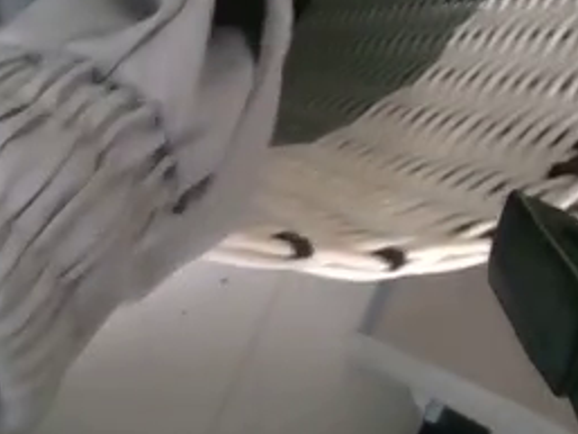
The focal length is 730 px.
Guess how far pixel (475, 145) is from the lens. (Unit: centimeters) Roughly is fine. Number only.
33
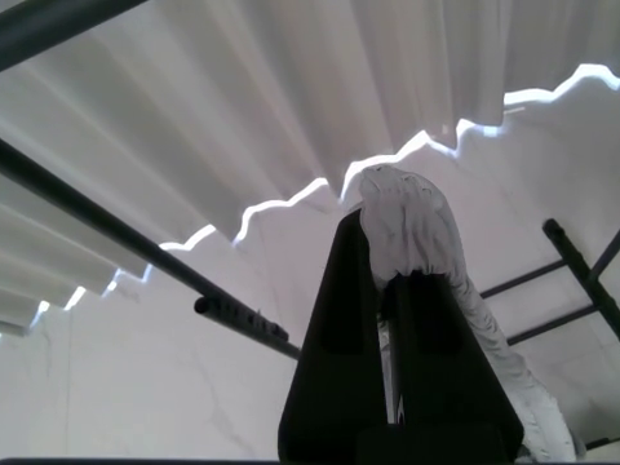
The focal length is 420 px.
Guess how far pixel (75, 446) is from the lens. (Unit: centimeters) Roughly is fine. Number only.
140
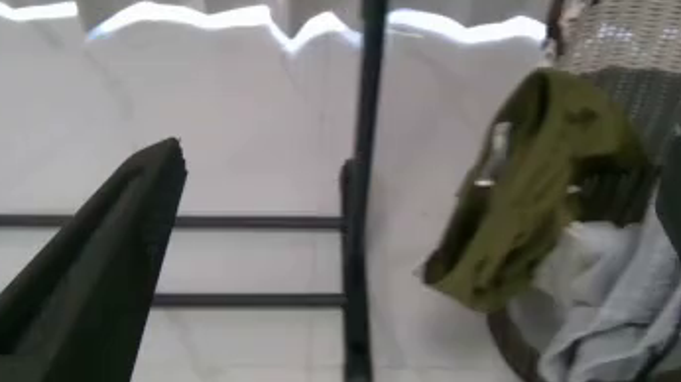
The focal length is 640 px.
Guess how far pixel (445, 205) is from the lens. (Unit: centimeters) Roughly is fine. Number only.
107
